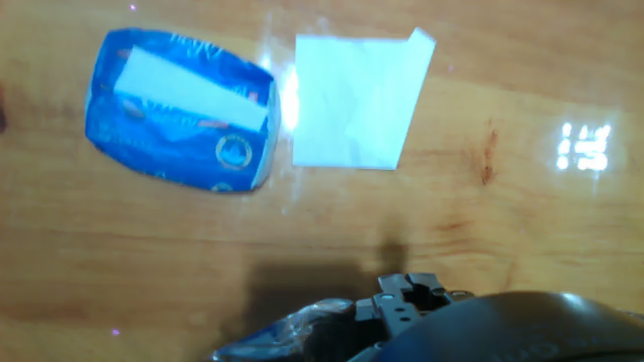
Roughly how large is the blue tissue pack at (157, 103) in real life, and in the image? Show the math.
True size ≈ 14.9 cm
Endpoints: (90, 85), (276, 135)
Apparent size = √((276 − 90)² + (135 − 85)²) = 193 px
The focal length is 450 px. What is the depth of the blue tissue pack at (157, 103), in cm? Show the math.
Distance = focal length × true size ÷ apparent size = 450 × 14.9 ÷ 193 = 34.7 cm
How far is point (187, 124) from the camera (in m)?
0.369
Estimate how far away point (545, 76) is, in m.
0.443
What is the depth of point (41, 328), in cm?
40.2
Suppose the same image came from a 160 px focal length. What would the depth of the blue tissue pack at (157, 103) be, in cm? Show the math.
Distance = focal length × true size ÷ apparent size = 160 × 14.9 ÷ 193 = 12.4 cm
